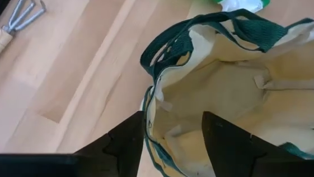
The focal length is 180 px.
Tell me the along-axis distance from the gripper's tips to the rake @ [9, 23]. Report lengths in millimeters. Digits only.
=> 170
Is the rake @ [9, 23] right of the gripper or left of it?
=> left
